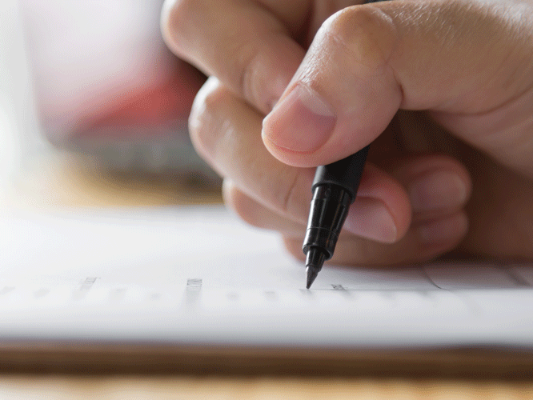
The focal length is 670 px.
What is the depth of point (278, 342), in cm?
9.9
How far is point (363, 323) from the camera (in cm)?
10.1
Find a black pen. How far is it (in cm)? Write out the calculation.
Pixel: (330, 208)
Edges: (306, 288), (366, 146)
Size in the image = sqrt((366 - 306)^2 + (288 - 146)^2) = 154 px
True size: about 2.9 cm
Distance from the camera = focal length * true size / size in the image = 670 * 2.9 / 154 = 12.6 cm
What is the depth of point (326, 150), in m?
0.13
